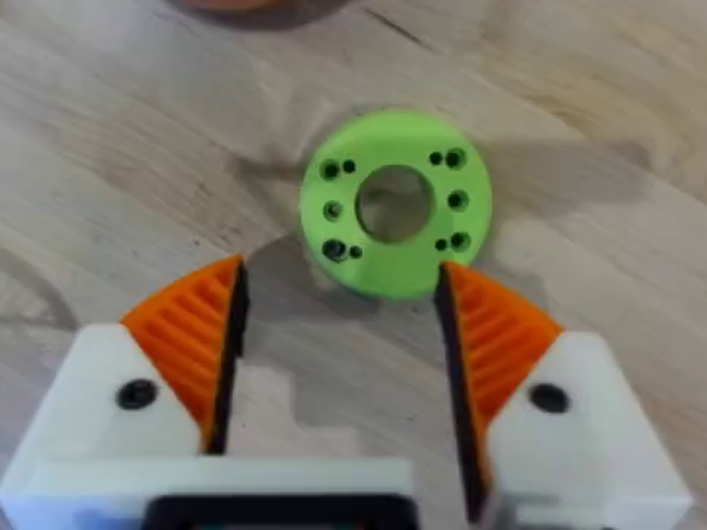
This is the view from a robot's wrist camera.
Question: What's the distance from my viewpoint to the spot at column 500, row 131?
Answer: about 266 millimetres

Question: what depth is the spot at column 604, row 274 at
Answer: about 272 millimetres

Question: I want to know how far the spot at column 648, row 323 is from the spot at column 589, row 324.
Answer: about 29 millimetres

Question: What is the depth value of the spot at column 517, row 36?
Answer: about 262 millimetres

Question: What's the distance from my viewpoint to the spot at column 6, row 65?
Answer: about 266 millimetres

